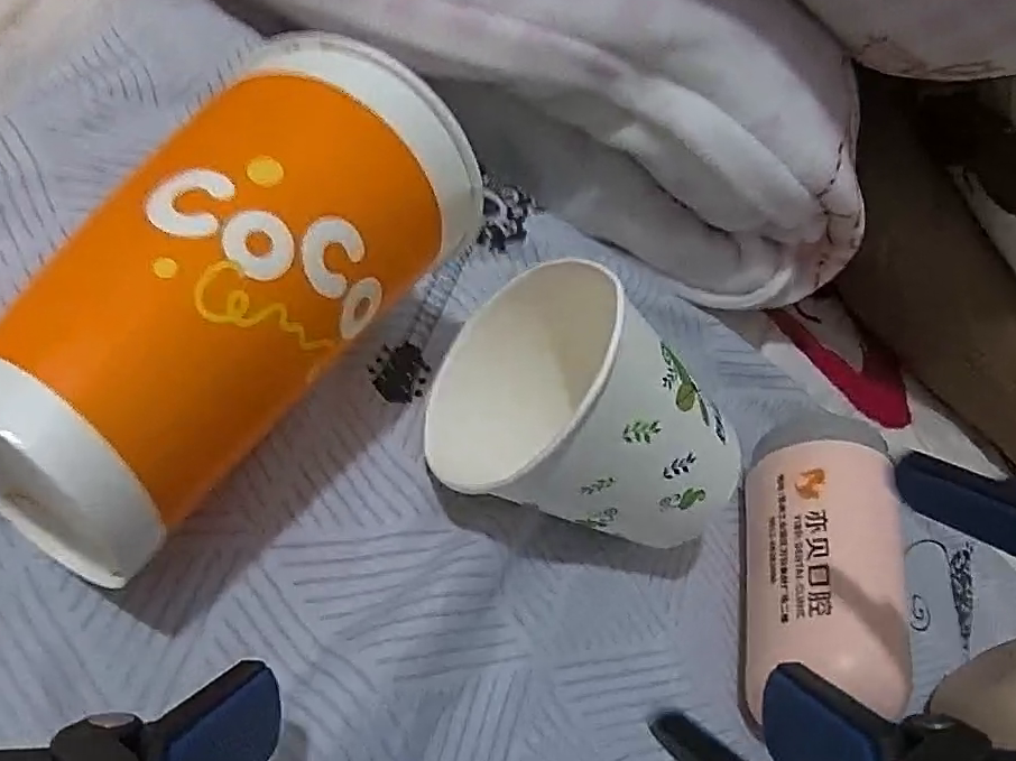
Question: How much distance lies between the white leaf-print paper cup near (544,350) and the grey-blue cloth near (476,664), point to point? No need to be exact.
Answer: 91 millimeters

Question: Check whether the width of the white leaf-print paper cup is under 47 millimeters.
Answer: no

Question: Please report the distance between the lens and the grey-blue cloth. No need to be exact.
Answer: 231 millimeters

Question: So how long's the white leaf-print paper cup? No need to be exact.
Answer: 93 millimeters

